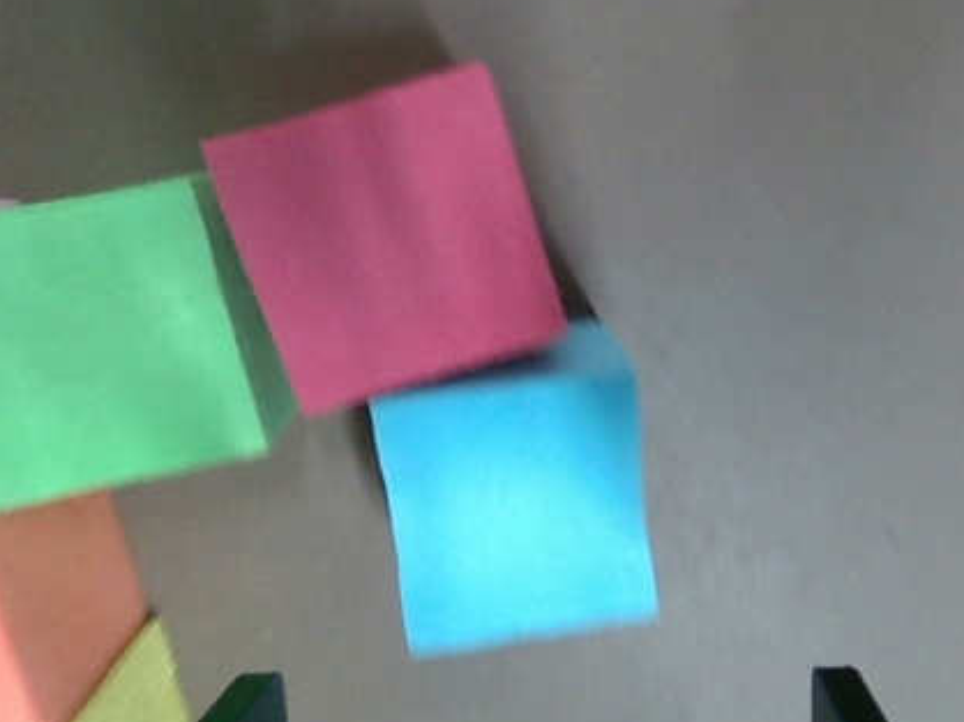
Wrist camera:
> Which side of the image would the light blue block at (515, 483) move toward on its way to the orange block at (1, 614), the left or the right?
Left.
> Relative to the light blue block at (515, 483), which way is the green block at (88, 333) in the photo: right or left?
Left.
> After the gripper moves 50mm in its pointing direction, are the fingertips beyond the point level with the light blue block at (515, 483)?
Yes.
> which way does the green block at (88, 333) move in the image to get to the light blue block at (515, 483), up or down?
Down.
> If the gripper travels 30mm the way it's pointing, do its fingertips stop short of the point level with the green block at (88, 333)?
No.
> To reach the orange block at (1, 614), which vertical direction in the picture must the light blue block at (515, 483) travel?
Down.
